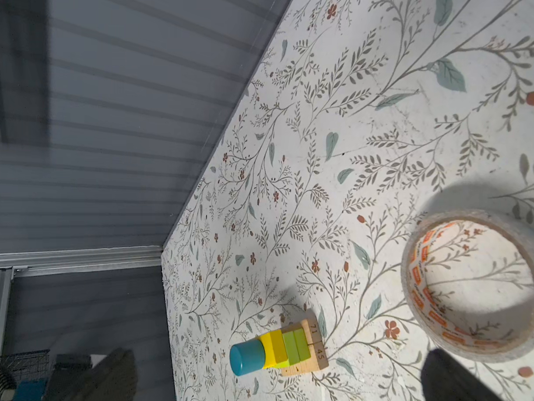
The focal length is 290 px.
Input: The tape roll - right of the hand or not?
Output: Yes
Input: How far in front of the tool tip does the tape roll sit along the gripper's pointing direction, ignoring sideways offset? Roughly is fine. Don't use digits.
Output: Ten centimetres
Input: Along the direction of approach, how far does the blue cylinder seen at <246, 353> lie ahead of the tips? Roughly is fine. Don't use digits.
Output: Fourteen centimetres
